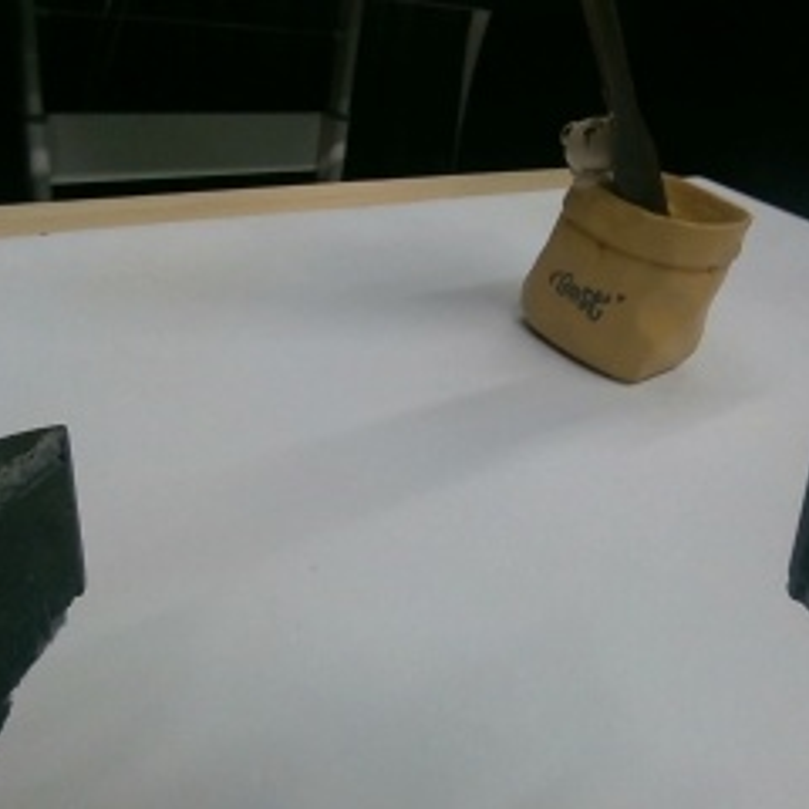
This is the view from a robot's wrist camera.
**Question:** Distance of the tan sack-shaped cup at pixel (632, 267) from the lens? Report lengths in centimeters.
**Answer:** Approximately 30.6cm.

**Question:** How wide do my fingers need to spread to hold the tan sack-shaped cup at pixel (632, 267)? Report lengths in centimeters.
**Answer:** Approximately 7.6cm.

